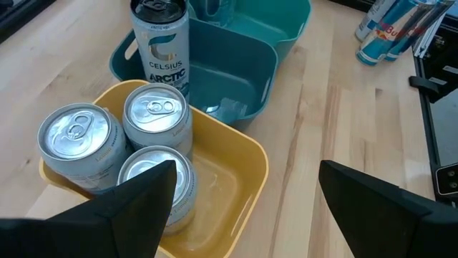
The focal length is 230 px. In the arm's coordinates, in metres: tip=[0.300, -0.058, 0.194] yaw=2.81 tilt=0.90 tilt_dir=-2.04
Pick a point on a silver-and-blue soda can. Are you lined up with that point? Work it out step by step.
Silver-and-blue soda can: at (408, 11)
Going straight down, the gripper lands at: (212, 231)
Gap right in the image ≈ 0.295 m
Gap up in the image ≈ 0.320 m
Image right, in the arm's axes = (cos(yaw), sin(yaw)) = (cos(2.81), sin(2.81)) = (-0.946, 0.326)
Image up, in the arm's axes = (-sin(yaw), cos(yaw)) = (-0.326, -0.946)
Move = gap right × image right + gap up × image up = 0.295 × (-0.946, 0.326) + 0.320 × (-0.326, -0.946) = (-0.383, -0.207) m
Goal = tip + move = (0.300, -0.058) + (-0.383, -0.207) = (-0.083, -0.265) m
Distance to move = √((-0.383)² + (-0.207)²) = 0.435 m
Lined up (within 0.02 m)? 0.435 ≥ 0.02, so no
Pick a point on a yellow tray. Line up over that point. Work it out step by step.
Yellow tray: at (230, 158)
Going straight down, the gripper lands at: (212, 231)
Gap right in the image ≈ 0.016 m
Gap up in the image ≈ 0.085 m
Image right, in the arm's axes = (cos(yaw), sin(yaw)) = (cos(2.81), sin(2.81)) = (-0.946, 0.326)
Image up, in the arm's axes = (-sin(yaw), cos(yaw)) = (-0.326, -0.946)
Move = gap right × image right + gap up × image up = 0.016 × (-0.946, 0.326) + 0.085 × (-0.326, -0.946) = (-0.043, -0.075) m
Goal = tip + move = (0.300, -0.058) + (-0.043, -0.075) = (0.257, -0.133) m
Distance to move = √((-0.043)² + (-0.075)²) = 0.086 m
Lined up before the move (within 0.02 m)? 0.086 ≥ 0.02, so no
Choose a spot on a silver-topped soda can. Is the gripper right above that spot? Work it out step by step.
Silver-topped soda can: at (84, 147)
Going straight down, the gripper lands at: (212, 231)
Gap right in the image ≈ -0.116 m
Gap up in the image ≈ 0.045 m
Image right, in the arm's axes = (cos(yaw), sin(yaw)) = (cos(2.81), sin(2.81)) = (-0.946, 0.326)
Image up, in the arm's axes = (-sin(yaw), cos(yaw)) = (-0.326, -0.946)
Move = gap right × image right + gap up × image up = -0.116 × (-0.946, 0.326) + 0.045 × (-0.326, -0.946) = (0.095, -0.080) m
Goal = tip + move = (0.300, -0.058) + (0.095, -0.080) = (0.395, -0.138) m
Distance to move = √(0.095² + (-0.080)²) = 0.124 m
Lined up (within 0.02 m)? 0.124 ≥ 0.02, so no
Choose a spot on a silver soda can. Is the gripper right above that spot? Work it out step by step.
Silver soda can: at (159, 16)
Going straight down, the gripper lands at: (212, 231)
Gap right in the image ≈ -0.072 m
Gap up in the image ≈ 0.170 m
Image right, in the arm's axes = (cos(yaw), sin(yaw)) = (cos(2.81), sin(2.81)) = (-0.946, 0.326)
Image up, in the arm's axes = (-sin(yaw), cos(yaw)) = (-0.326, -0.946)
Move = gap right × image right + gap up × image up = -0.072 × (-0.946, 0.326) + 0.170 × (-0.326, -0.946) = (0.013, -0.184) m
Goal = tip + move = (0.300, -0.058) + (0.013, -0.184) = (0.313, -0.242) m
Distance to move = √(0.013² + (-0.184)²) = 0.184 m
Lined up (within 0.02 m)? 0.184 ≥ 0.02, so no
